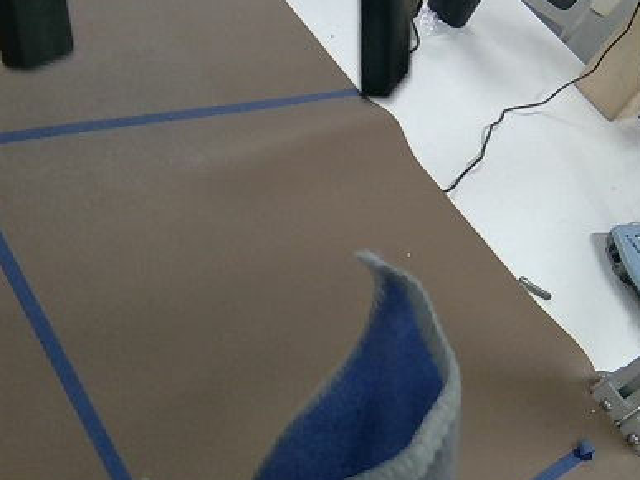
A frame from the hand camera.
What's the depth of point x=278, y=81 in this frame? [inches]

29 in

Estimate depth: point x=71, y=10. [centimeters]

68 cm

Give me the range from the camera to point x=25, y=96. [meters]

0.59 m

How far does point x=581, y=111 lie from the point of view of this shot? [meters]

1.21 m

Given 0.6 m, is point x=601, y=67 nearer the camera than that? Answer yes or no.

No

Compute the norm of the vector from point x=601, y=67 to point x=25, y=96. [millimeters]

935 mm

